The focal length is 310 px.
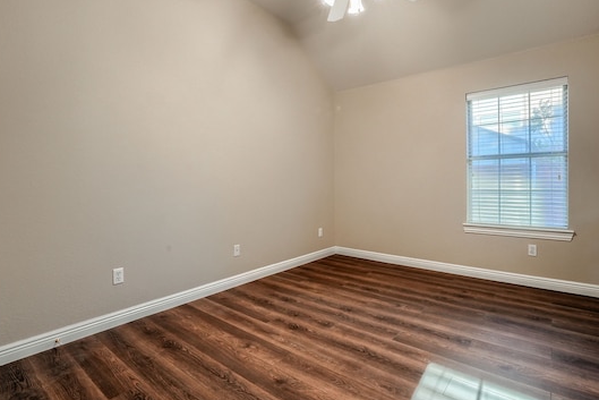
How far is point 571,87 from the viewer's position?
284 cm

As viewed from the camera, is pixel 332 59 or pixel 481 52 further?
pixel 332 59

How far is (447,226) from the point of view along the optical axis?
3.63m

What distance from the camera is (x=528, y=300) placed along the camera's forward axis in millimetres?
2771

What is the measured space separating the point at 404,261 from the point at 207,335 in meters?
2.66

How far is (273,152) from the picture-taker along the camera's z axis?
368 centimetres

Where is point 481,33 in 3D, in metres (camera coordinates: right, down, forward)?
(1.84, -1.68, 3.04)

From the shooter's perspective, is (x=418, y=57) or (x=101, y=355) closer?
(x=101, y=355)

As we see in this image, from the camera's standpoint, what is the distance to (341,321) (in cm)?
247

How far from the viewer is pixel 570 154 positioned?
289 cm

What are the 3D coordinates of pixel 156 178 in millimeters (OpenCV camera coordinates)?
(-1207, -185, 2677)

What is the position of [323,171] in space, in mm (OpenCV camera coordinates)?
(351, -411, 4457)

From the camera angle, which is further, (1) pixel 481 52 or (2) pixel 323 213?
(2) pixel 323 213

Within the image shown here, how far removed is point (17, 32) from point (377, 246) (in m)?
4.00

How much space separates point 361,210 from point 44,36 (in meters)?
3.66

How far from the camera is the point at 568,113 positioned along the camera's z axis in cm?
288

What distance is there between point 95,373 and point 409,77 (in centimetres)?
410

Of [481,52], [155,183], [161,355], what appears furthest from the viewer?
[481,52]

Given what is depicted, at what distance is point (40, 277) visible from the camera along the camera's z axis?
2102 mm

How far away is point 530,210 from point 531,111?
3.33 ft

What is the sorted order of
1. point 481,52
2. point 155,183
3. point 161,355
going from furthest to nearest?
point 481,52 → point 155,183 → point 161,355

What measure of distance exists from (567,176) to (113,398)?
3966 millimetres

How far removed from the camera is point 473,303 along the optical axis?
2753 millimetres
